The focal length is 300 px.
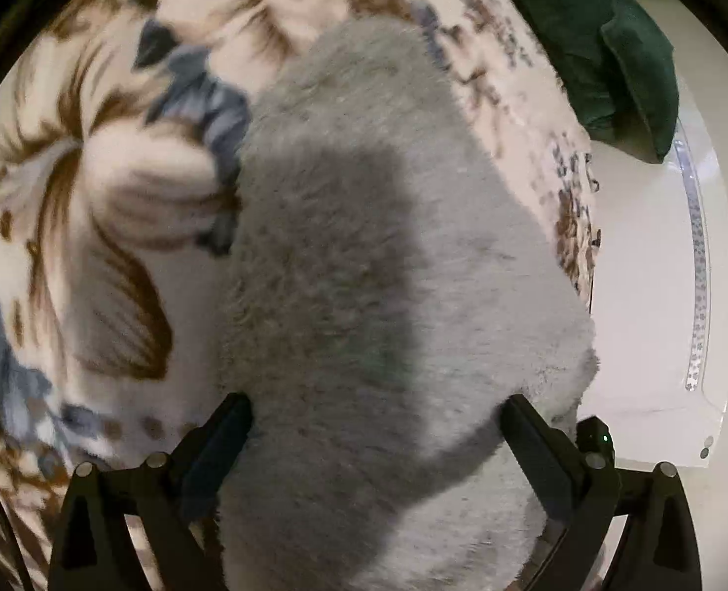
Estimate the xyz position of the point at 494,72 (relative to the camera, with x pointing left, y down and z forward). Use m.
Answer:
(-0.162, -0.289, 0.283)

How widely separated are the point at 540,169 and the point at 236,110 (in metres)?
0.40

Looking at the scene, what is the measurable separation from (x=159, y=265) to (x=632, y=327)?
2.917 feet

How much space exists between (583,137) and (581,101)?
0.12 meters

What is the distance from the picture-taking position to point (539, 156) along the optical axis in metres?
0.35

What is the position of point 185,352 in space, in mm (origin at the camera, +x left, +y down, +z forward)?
(74, 23, 108)

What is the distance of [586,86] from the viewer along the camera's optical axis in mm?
446

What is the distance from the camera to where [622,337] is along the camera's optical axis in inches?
22.09

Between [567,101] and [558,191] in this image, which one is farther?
[567,101]

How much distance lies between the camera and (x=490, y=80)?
0.893 ft

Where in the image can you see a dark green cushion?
[619,56]

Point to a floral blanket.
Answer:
(77,194)

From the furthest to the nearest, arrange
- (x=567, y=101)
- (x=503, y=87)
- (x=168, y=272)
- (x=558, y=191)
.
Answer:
(x=567, y=101) > (x=558, y=191) > (x=503, y=87) > (x=168, y=272)

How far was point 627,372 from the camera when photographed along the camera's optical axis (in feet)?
1.76

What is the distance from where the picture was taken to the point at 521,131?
0.32m

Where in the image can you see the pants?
(372,268)

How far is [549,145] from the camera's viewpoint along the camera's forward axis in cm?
38.8

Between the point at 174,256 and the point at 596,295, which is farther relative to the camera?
the point at 596,295

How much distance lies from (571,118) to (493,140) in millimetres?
515

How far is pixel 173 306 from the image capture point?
0.11 m
